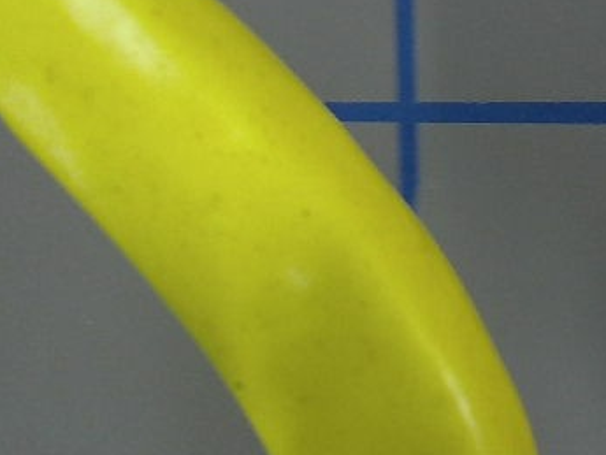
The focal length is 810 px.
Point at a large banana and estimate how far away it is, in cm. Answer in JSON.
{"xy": [346, 338], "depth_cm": 12.5}
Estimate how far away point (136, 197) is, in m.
0.12
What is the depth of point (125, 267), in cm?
47.3
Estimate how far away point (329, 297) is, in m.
0.12
